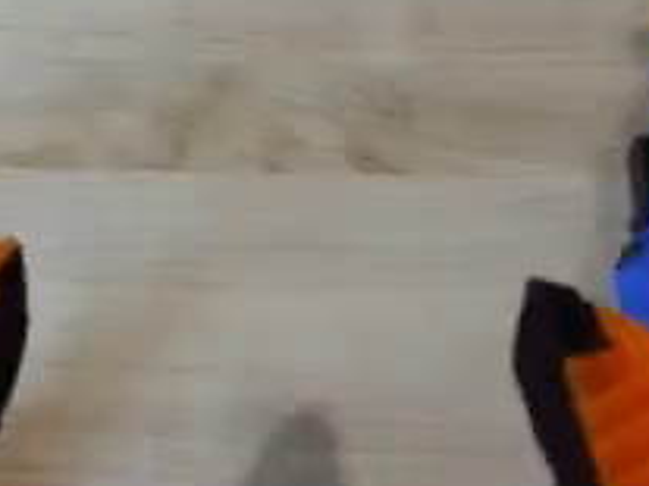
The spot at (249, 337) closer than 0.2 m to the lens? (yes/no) no
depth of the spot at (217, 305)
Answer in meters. 0.422 m
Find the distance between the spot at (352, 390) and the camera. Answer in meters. 0.410 m
